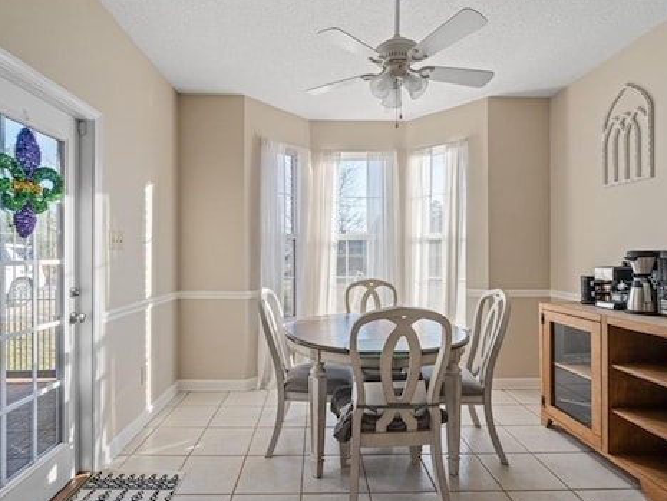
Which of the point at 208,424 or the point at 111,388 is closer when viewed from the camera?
the point at 111,388

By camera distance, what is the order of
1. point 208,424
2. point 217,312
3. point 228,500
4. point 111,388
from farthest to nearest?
point 217,312
point 208,424
point 111,388
point 228,500

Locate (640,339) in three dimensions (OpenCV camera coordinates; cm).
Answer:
(175, 51, 250)

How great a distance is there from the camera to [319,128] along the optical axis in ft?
14.5

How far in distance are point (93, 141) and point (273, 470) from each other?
6.97 feet

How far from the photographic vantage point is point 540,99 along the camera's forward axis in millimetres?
3938

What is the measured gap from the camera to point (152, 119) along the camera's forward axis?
3.19 m

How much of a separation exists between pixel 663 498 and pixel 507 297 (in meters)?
1.16

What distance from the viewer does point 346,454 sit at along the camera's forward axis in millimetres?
2445

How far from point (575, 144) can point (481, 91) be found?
0.89 m

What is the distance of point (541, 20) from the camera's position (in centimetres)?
263

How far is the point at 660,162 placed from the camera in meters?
2.75

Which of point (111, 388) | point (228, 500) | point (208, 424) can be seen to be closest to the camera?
point (228, 500)

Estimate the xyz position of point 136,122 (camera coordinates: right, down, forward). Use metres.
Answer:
(-1.37, -0.89, 2.91)

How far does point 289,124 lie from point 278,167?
488 millimetres

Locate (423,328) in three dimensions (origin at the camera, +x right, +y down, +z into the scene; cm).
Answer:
(58, 50, 278)

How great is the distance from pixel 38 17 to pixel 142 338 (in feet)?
6.64

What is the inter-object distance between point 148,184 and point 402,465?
101 inches

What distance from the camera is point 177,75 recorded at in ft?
11.1

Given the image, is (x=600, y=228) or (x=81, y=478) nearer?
(x=81, y=478)

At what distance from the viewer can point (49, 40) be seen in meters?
1.94

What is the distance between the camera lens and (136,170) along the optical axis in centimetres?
291
